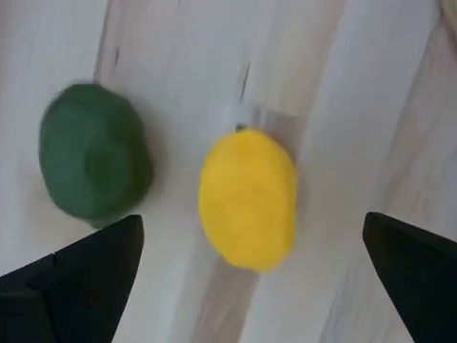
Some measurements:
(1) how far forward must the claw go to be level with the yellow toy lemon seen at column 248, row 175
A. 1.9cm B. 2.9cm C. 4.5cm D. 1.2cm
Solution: B
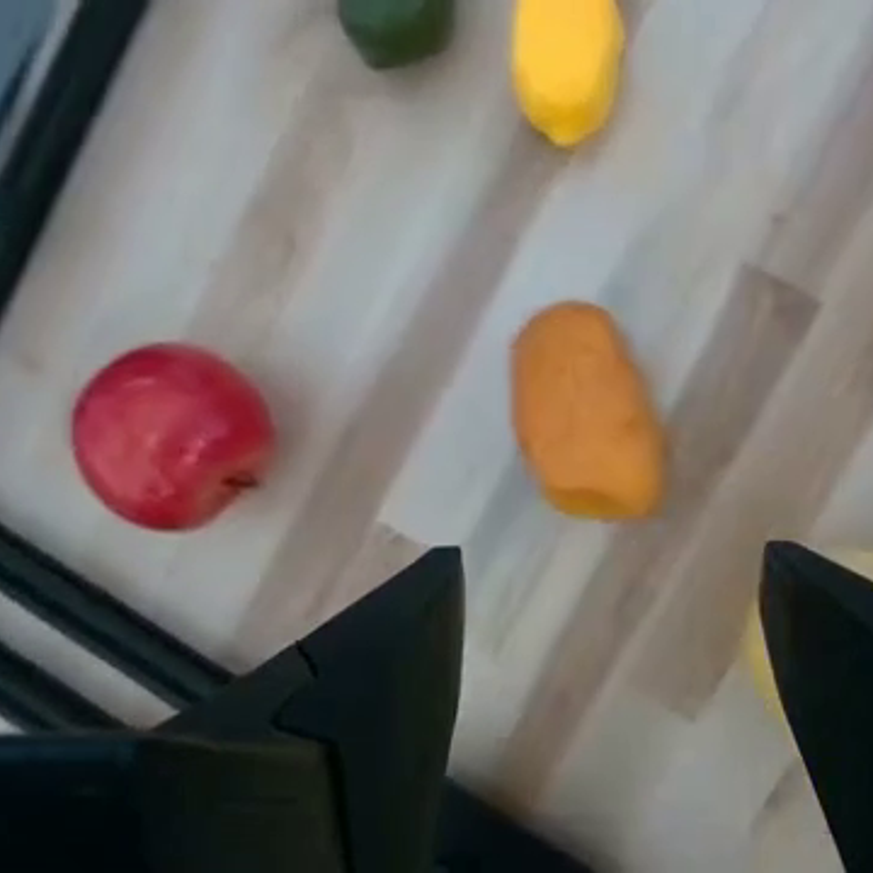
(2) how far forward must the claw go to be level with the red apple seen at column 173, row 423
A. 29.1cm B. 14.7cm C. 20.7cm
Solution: C
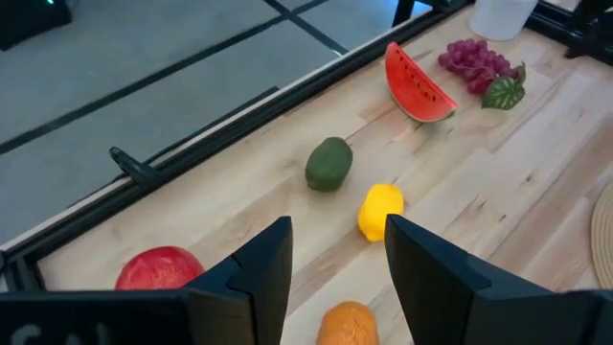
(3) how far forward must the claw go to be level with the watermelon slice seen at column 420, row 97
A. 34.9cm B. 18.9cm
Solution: A
